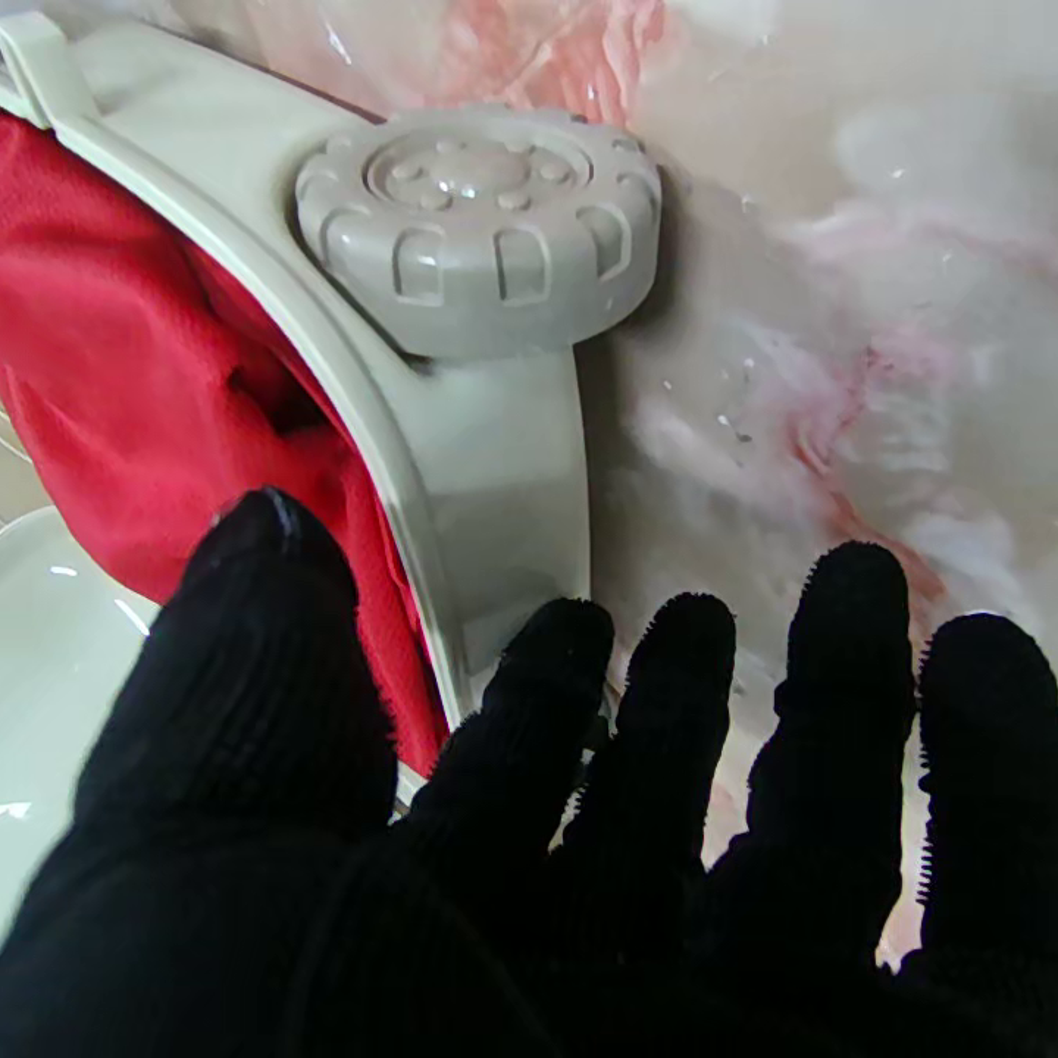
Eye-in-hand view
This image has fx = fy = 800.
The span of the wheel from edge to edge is 5.6 centimetres.
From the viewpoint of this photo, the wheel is 11.6 centimetres away.
